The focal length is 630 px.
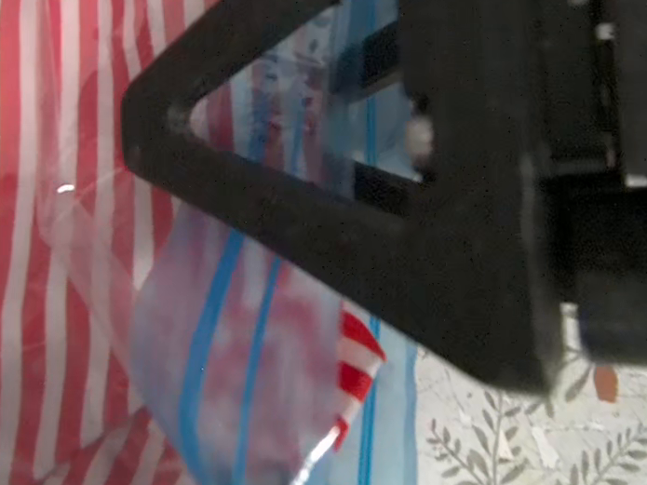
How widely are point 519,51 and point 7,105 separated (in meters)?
0.137

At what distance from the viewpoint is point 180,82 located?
0.102 m

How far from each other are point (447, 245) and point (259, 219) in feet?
0.101

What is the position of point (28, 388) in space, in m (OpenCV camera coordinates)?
(-0.076, 0.034, 0.159)

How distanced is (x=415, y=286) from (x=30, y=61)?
0.417ft

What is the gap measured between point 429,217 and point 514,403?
13.4 centimetres

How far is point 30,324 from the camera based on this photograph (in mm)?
159

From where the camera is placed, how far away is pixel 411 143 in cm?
7.6

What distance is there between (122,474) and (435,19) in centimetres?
13.7

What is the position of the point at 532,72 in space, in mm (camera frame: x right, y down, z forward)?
(22, -18, 69)

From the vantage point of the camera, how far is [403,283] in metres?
0.081

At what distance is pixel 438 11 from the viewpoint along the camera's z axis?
7.2 cm

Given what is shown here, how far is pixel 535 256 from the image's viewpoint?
0.072m

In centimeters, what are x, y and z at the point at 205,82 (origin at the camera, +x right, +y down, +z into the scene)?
(-2.0, -2.5, 10.0)

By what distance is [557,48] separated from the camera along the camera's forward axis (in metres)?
0.070

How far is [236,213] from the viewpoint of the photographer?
9.8cm

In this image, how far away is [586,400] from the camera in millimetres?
201
